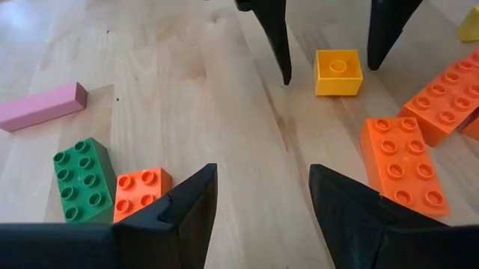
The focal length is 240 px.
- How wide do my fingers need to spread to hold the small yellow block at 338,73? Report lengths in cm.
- 3.4 centimeters
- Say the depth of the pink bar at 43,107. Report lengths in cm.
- 21.7 centimeters
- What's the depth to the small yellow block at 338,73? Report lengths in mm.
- 184 millimeters
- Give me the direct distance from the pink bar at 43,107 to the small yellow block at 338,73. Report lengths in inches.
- 10.1 inches
